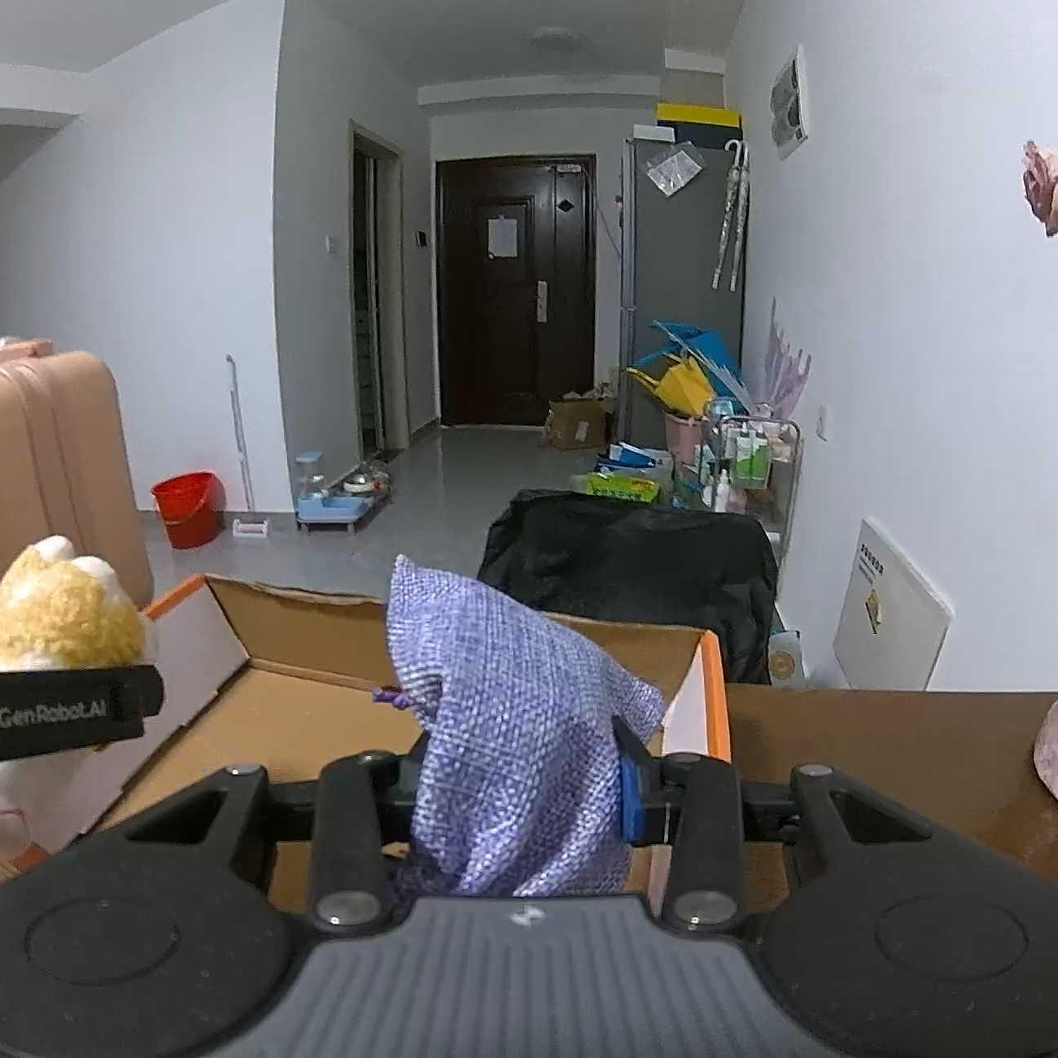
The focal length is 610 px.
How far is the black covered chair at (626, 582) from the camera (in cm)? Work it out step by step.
Physical size: about 50.7 cm
Edge pixels: (480, 563), (775, 603)
Size in pixels = sqrt((775 - 480)^2 + (603 - 563)^2) = 298 px
Distance = focal length * physical size / size in pixels = 610 * 50.7 / 298 = 103.8 cm
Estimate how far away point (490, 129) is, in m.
3.54
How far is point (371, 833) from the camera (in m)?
0.07
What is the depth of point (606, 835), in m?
0.11
